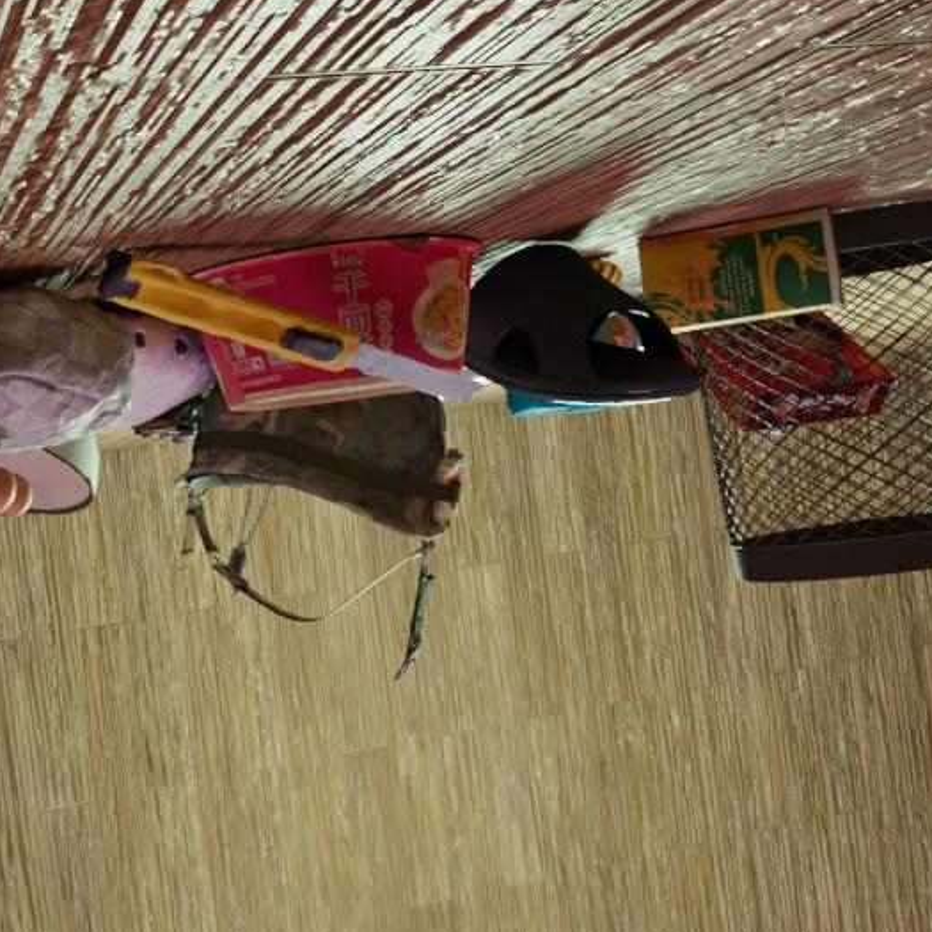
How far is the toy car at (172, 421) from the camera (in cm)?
123.5
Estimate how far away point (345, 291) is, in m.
0.899
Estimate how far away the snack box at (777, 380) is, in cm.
129.7
